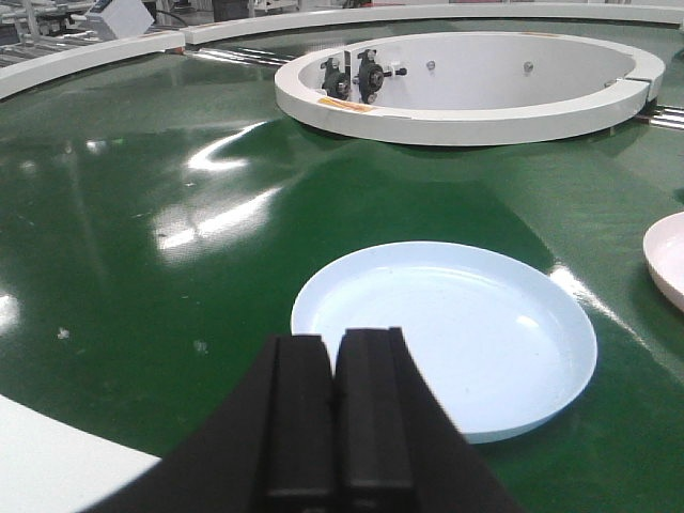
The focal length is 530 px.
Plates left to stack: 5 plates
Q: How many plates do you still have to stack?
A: 5 plates
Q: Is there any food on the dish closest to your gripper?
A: No, that dish is empty.
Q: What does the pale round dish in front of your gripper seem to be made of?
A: Smooth plastic or ceramic
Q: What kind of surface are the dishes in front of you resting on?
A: They are on a shiny dark green surface.
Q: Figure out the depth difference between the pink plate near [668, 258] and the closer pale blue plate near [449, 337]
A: Roughly 5.8 centimetres.
